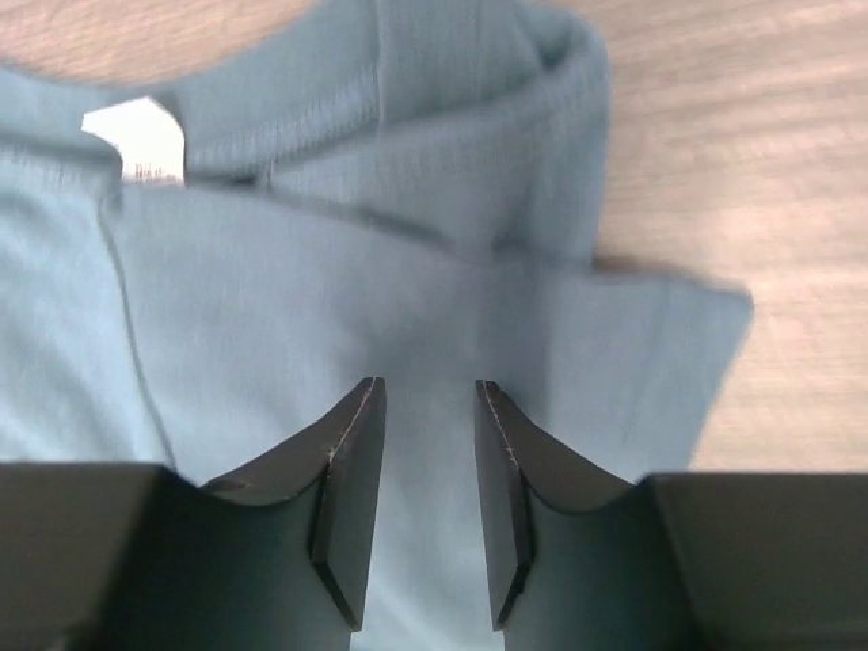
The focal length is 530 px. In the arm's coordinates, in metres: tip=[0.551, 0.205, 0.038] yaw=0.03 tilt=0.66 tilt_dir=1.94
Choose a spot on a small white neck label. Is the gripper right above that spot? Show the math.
Small white neck label: pixel (145, 134)
Where the gripper would land: (435, 376)
Gap right in the picture ≈ -0.091 m
Gap up in the picture ≈ 0.070 m
Picture right, in the arm's axes = (cos(yaw), sin(yaw)) = (cos(0.03), sin(0.03)) = (1.000, 0.030)
Picture up, in the arm's axes = (-sin(yaw), cos(yaw)) = (-0.030, 1.000)
Move = gap right · picture right + gap up · picture up = -0.091 · (1.000, 0.030) + 0.070 · (-0.030, 1.000) = (-0.093, 0.067) m
Target = tip + move = (0.551, 0.205) + (-0.093, 0.067) = (0.458, 0.272) m
Distance to move = √((-0.093)² + 0.067²) = 0.115 m
Lined up (within 0.02 m)? 0.115 ≥ 0.02, so no
